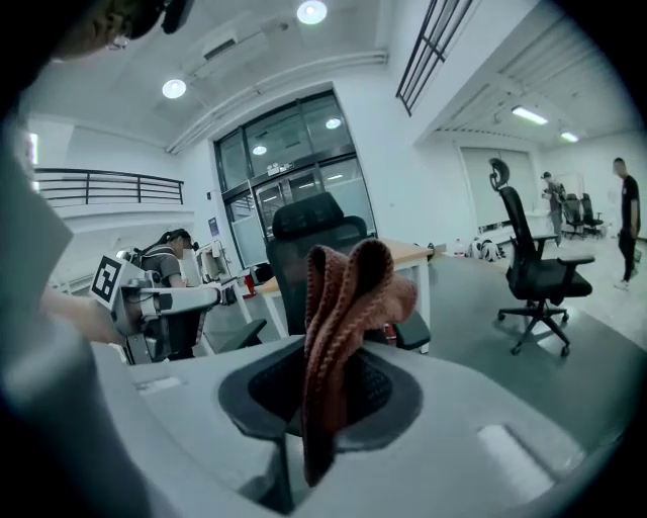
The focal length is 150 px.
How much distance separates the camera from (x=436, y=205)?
266.5cm

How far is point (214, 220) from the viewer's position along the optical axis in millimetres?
3305

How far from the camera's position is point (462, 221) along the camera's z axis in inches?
103.55

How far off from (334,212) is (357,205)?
110.08 inches

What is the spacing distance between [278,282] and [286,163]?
132.10 inches

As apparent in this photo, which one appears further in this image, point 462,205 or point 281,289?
point 462,205

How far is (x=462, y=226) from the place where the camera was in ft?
8.69

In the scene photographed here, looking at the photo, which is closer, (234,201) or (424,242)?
(424,242)

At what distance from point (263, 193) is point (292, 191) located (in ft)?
2.46

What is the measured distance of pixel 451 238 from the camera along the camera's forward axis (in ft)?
8.97

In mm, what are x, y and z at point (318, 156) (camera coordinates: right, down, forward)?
(-134, -2317, 2998)

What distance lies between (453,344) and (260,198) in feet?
13.71

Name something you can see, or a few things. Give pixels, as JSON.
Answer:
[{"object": "reddish knitted cloth", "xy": [343, 305]}]

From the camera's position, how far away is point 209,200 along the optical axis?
3.21m

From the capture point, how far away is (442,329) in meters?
1.08

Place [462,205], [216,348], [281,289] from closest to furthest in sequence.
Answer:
[281,289]
[216,348]
[462,205]

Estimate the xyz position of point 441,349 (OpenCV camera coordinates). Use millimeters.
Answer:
(862, 656, 881)

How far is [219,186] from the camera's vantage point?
10.981 feet
